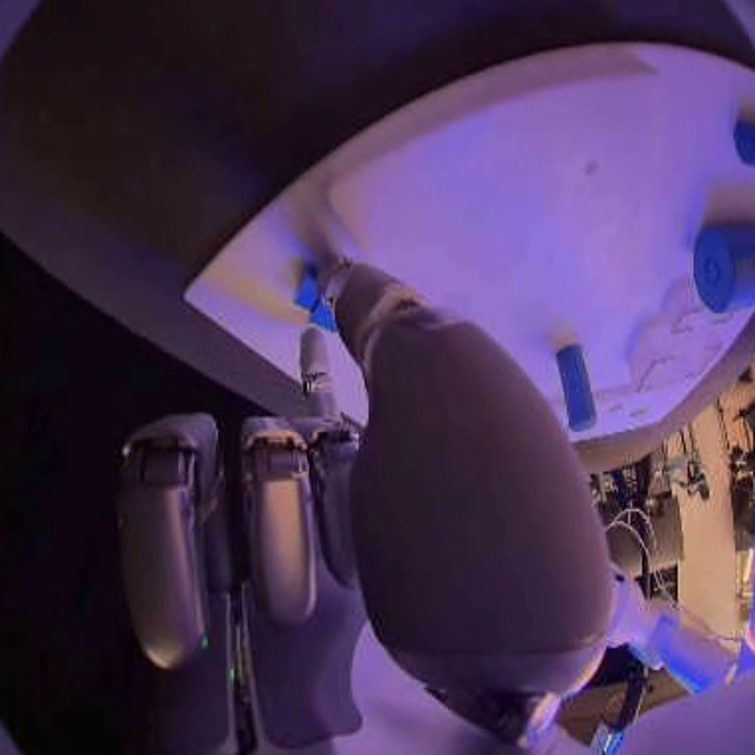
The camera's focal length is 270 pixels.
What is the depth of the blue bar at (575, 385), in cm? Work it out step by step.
Actual size ≈ 3.8 cm
Endpoints: (567, 345), (584, 429)
Size in the image = √((584 − 567)² + (429 − 345)²) = 86 px
Depth = focal length × actual size ÷ size in the image = 270 × 3.8 ÷ 86 = 11.9 cm
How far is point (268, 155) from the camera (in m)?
0.08
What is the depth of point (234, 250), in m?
0.10
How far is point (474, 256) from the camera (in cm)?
8.9
